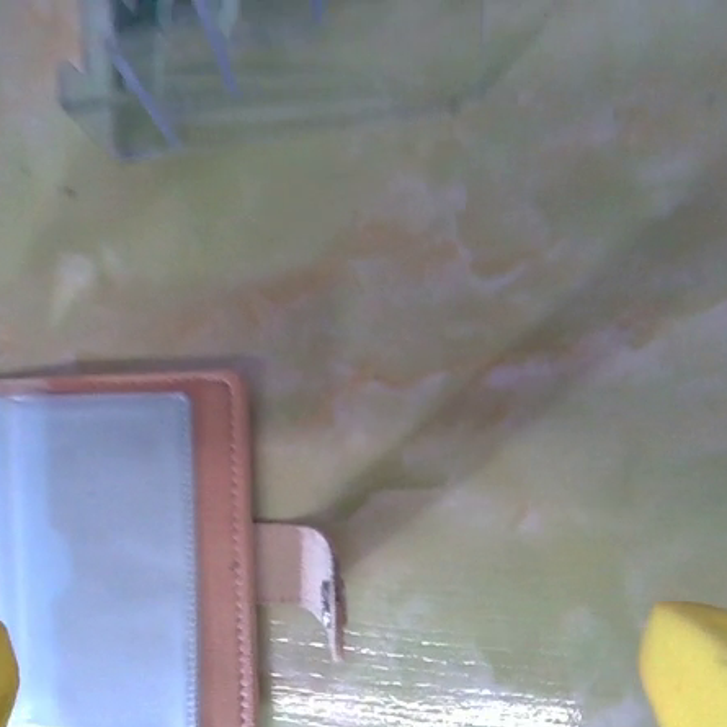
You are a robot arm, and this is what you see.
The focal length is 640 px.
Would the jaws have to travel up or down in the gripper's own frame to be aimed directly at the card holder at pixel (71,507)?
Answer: down
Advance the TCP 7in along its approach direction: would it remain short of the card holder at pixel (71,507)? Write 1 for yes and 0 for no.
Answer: 0
